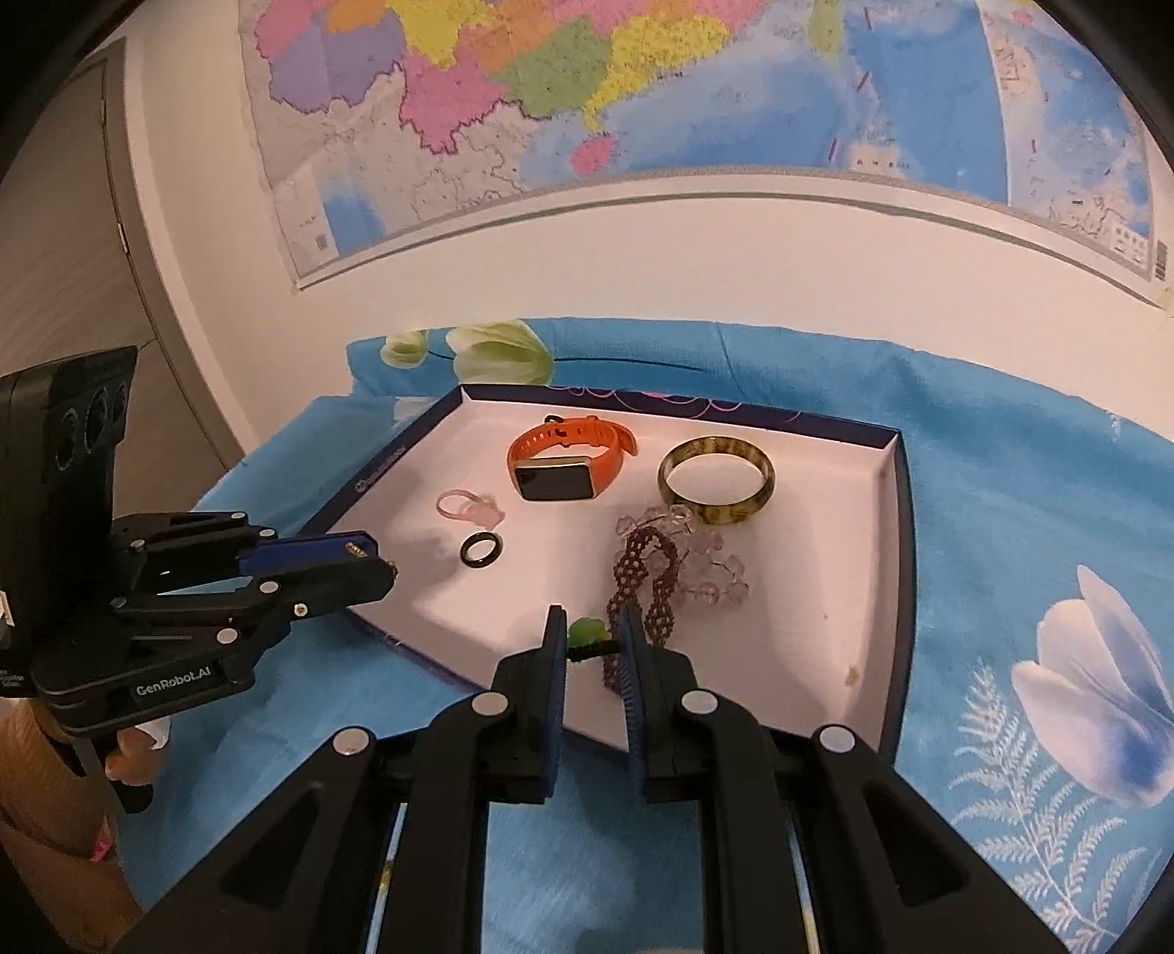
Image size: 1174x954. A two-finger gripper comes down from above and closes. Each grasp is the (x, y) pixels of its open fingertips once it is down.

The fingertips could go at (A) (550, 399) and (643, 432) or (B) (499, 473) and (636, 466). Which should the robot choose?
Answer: B

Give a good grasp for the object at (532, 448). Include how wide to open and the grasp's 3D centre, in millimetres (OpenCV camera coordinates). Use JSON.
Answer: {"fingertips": [[503, 456], [632, 476]], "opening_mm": 88, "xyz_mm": [-16, -24, 258]}

